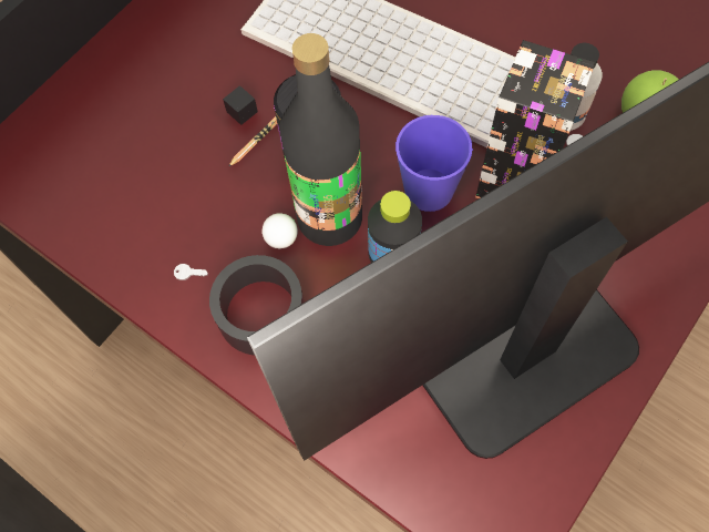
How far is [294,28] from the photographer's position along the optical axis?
103.3 centimetres

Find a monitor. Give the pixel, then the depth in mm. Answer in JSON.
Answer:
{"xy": [496, 286], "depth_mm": 608}

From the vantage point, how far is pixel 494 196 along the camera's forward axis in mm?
459

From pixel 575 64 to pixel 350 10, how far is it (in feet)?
1.207

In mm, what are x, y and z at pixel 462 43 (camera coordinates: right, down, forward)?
(135, -279, 1016)

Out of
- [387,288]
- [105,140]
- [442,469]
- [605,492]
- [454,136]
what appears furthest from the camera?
[605,492]

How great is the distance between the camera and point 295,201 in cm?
86.8

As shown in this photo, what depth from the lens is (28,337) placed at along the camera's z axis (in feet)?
5.099

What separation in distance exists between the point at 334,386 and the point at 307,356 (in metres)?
0.094

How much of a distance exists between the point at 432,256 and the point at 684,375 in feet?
3.882

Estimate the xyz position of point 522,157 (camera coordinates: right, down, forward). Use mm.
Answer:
(173, -112, 836)

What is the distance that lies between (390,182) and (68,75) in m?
0.439

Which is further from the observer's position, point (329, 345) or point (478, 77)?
point (478, 77)

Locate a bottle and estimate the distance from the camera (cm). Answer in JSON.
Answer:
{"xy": [321, 149], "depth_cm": 74.7}

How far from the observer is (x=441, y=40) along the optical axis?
1021mm

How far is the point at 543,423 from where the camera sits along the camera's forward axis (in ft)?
2.718

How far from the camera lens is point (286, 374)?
0.492 meters

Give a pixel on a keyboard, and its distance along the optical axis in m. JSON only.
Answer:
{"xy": [394, 57], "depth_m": 1.011}

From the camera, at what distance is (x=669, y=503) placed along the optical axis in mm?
1400
